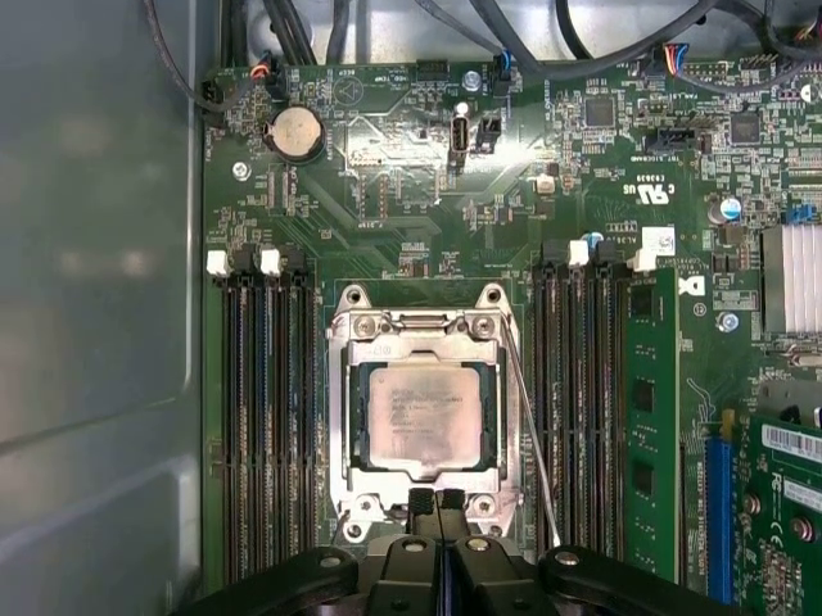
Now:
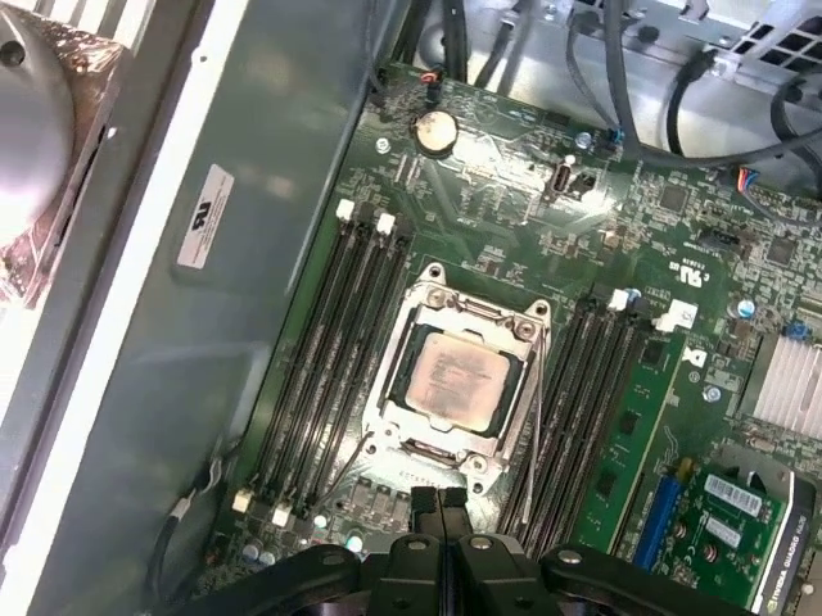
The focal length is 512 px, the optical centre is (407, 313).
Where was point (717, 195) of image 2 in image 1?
[649, 90]
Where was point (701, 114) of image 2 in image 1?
[598, 4]
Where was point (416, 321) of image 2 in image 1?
[351, 363]
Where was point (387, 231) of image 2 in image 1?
[276, 270]
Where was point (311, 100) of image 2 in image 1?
[99, 147]
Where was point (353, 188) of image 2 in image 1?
[225, 232]
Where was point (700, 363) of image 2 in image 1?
[701, 291]
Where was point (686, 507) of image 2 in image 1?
[749, 472]
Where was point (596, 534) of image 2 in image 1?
[653, 544]
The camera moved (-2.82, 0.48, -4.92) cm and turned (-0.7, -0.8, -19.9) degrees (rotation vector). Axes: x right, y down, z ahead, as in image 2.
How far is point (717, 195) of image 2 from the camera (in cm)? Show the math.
In image 1: (649, 90)
Lens distortion: small
Corrected for the turn = (649, 90) rotated by (0.7, 0.8, 19.9) degrees = (722, 179)
Shift in y = 179 − 195 = -16 px
Pixels from centre = 179 − 313 = -134 px
Depth = (focal length × move down − pixels from centre × move ahead) ÷ shift = (512 × 0.48 − (-134) × (-4.92)) ÷ (-16) = (245.76 − 659.28) ÷ (-16) = -413.52 ÷ (-16) = 25.8 cm
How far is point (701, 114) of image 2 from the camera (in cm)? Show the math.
In image 1: (598, 4)
Lens distortion: small
Corrected for the turn = (598, 4) rotated by (0.7, 0.8, 19.9) degrees = (704, 80)
Shift in y = 80 − 114 = -34 px
Pixels from centre = 80 − 313 = -233 px
Depth = (focal length × move down − pixels from centre × move ahead) ÷ shift = (512 × 0.48 − (-233) × (-4.92)) ÷ (-34) = (245.76 − 1146.36) ÷ (-34) = -900.6 ÷ (-34) = 26.5 cm
